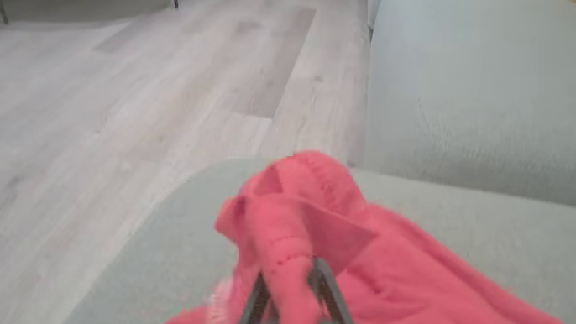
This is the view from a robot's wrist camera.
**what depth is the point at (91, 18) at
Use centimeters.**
184.7

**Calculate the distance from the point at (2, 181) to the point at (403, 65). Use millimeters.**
877

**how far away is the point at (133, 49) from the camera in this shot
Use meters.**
1.588

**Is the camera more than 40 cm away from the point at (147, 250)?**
no

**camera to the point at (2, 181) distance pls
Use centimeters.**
91.5

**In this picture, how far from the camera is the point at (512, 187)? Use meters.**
0.492

